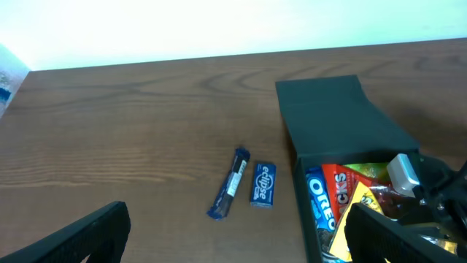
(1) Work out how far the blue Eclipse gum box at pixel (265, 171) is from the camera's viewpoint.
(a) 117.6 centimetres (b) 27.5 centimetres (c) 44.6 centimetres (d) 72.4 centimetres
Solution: (c)
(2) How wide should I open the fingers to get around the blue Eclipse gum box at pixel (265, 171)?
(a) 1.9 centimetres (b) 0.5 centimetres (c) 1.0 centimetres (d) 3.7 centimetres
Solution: (d)
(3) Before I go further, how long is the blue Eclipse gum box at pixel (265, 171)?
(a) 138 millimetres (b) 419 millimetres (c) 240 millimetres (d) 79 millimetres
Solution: (d)
